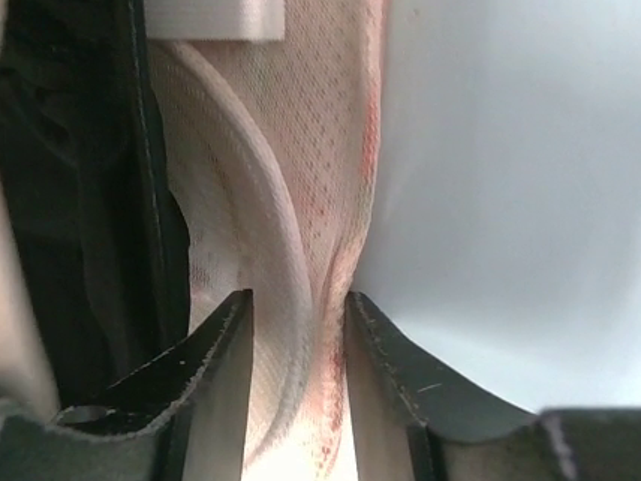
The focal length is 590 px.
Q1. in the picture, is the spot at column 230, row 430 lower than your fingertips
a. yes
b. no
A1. a.

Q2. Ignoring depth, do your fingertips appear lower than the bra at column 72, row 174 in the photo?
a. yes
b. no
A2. a.

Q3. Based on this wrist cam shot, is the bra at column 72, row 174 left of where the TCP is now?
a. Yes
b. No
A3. a.

